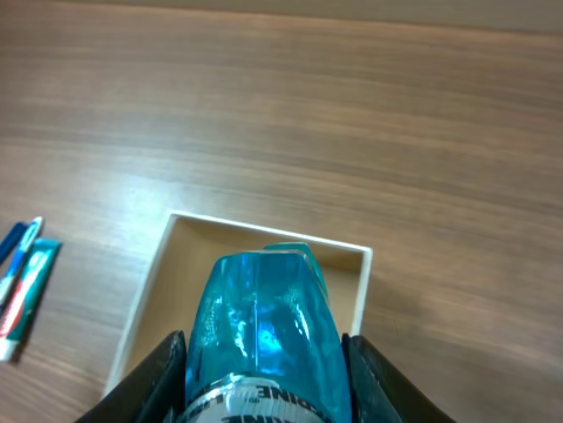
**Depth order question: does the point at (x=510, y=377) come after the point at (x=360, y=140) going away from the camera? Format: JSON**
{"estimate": false}

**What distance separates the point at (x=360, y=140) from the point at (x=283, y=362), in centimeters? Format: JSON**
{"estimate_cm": 40.4}

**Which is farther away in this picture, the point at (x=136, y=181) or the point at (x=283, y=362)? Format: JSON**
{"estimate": "point at (x=136, y=181)"}

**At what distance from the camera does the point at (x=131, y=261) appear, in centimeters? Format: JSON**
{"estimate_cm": 44.9}

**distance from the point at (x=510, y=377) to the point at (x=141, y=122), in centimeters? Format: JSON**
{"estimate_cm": 51.5}

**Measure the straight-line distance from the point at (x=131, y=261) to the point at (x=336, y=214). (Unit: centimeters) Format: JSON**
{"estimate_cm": 24.6}

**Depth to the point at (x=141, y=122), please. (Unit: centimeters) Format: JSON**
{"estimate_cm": 51.7}

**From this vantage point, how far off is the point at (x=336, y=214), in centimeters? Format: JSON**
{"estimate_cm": 42.8}

